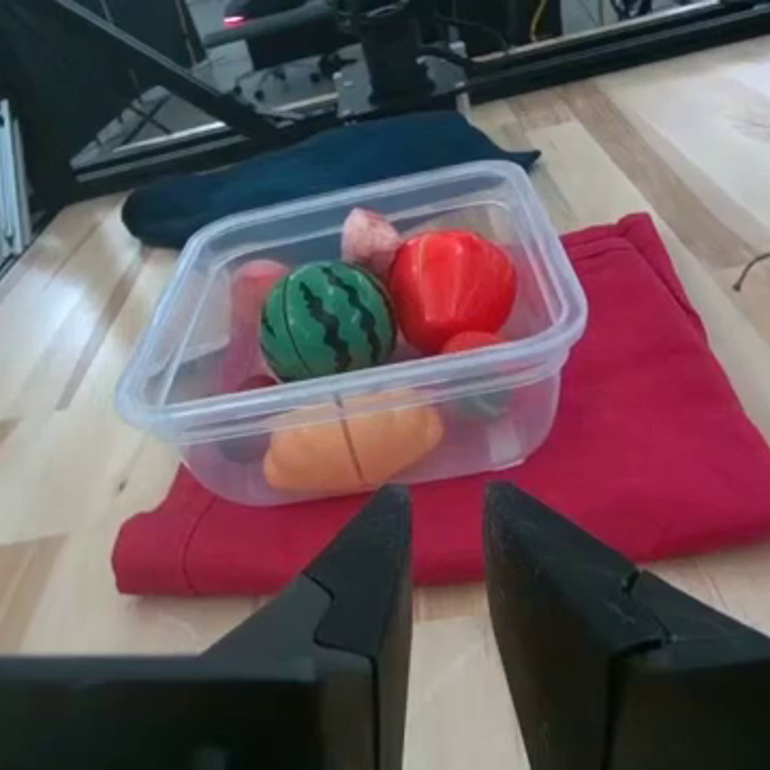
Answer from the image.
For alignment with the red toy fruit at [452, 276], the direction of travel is right.
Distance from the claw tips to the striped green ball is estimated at 189 mm.
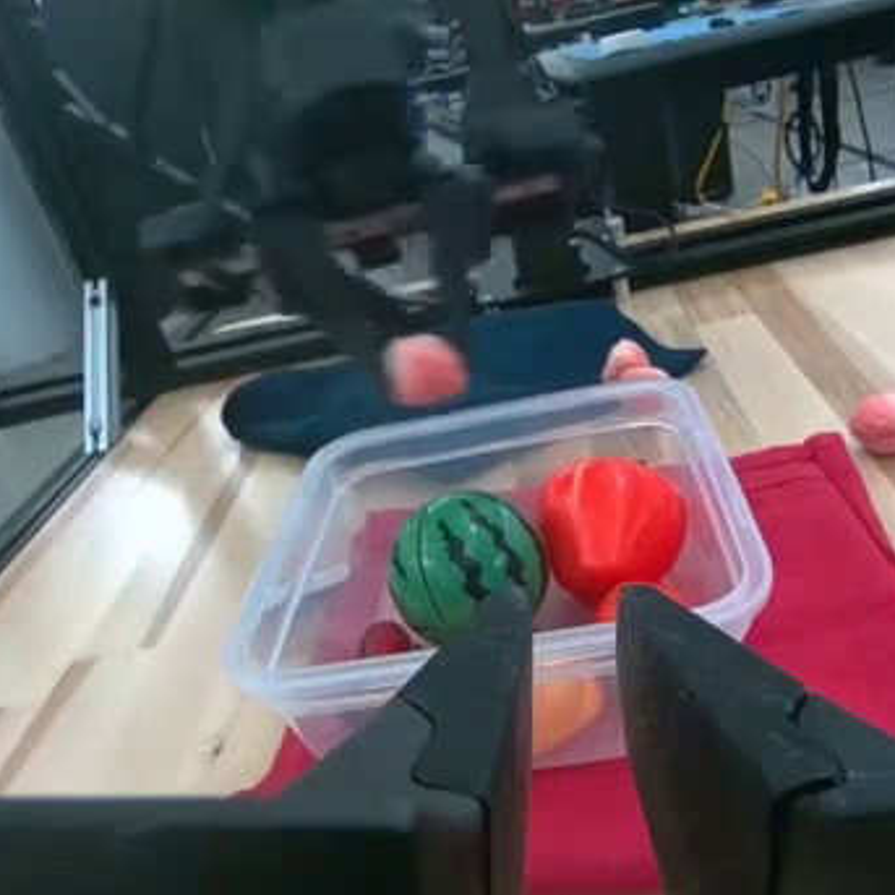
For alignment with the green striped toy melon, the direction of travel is left.
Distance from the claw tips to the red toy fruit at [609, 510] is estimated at 218 mm.
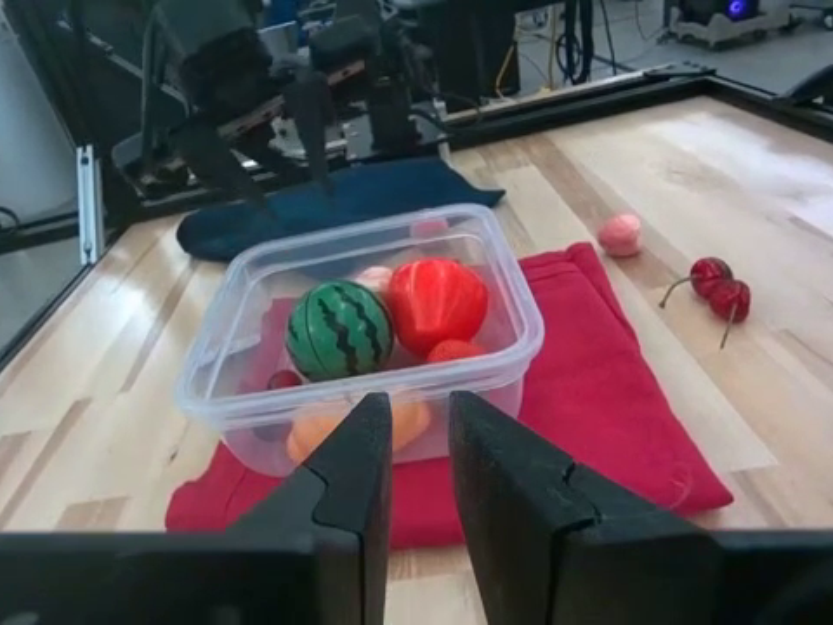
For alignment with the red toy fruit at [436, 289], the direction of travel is right.
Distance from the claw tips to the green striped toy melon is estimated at 195 mm.
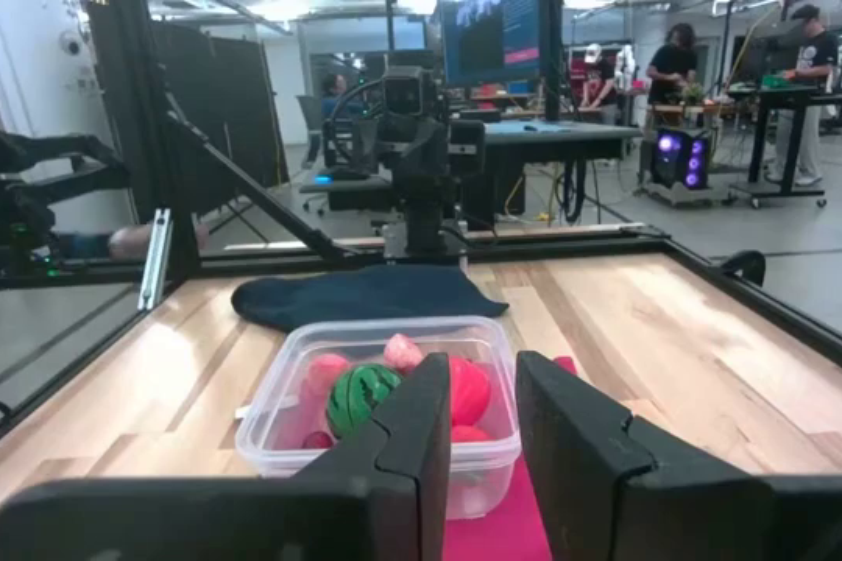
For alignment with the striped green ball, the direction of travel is left.
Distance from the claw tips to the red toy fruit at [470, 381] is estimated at 260 mm.
